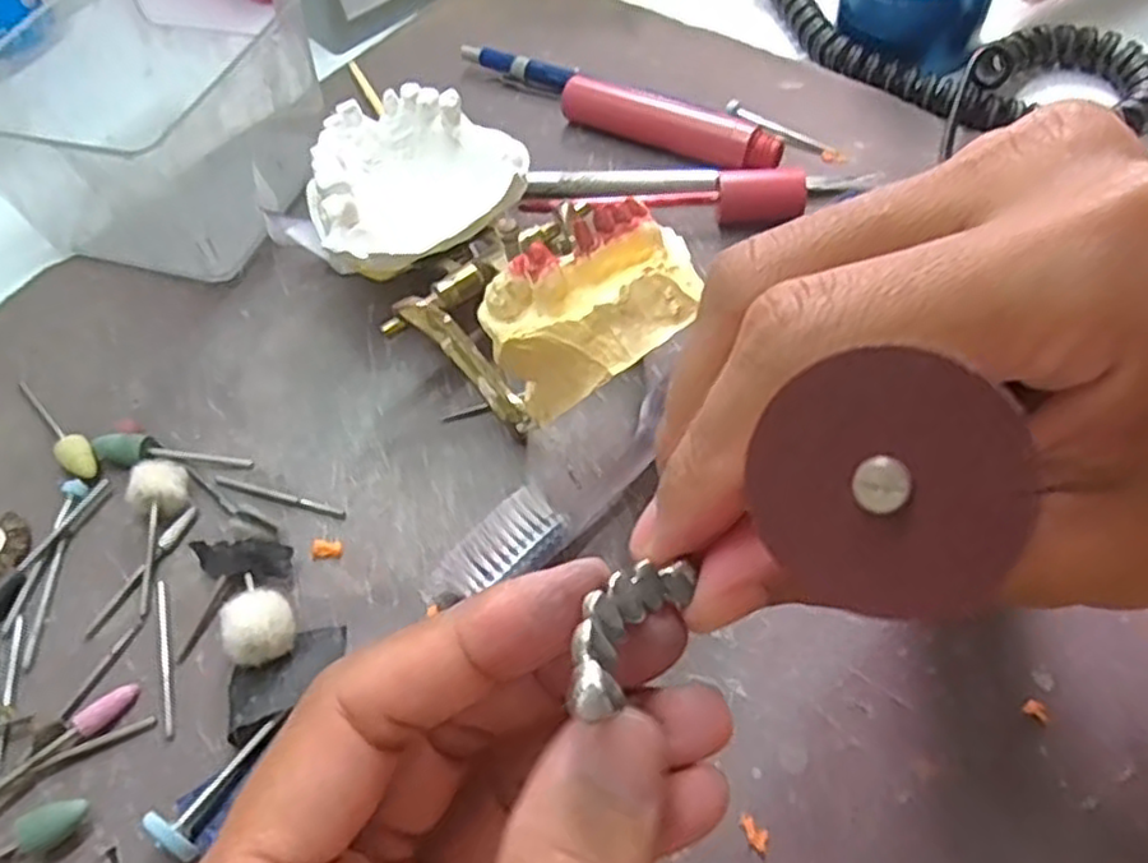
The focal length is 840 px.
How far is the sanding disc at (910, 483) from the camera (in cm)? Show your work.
Edges: (745, 485), (1039, 485)
True size across the view ≈ 2.8 cm
Size in the image = 1039 - 745 = 294 px
Distance from the camera = focal length * true size / size in the image = 840 * 2.8 / 294 = 8.0 cm
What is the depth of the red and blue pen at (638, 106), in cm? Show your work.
Edges: (464, 57), (782, 157)
True size across the view ≈ 13.1 cm
Size in the image = sqrt((782 - 464)^2 + (157 - 57)^2) = 333 px
Distance from the camera = focal length * true size / size in the image = 840 * 13.1 / 333 = 33.0 cm
